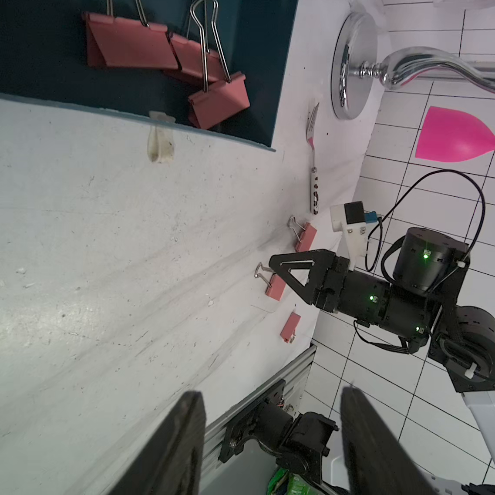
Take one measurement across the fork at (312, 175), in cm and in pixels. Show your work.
Real size ≈ 16.4 cm
Opposite edges: (312, 109), (312, 212)
Apparent size = 212 − 109 = 103 px
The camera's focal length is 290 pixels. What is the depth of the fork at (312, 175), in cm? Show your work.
Depth = focal length × real size ÷ apparent size = 290 × 16.4 ÷ 103 = 46.2 cm
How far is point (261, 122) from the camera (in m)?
0.249
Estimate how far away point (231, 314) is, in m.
0.403
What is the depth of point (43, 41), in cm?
15.4
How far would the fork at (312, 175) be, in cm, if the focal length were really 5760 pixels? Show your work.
Depth = focal length × real size ÷ apparent size = 5760 × 16.4 ÷ 103 = 917.1 cm
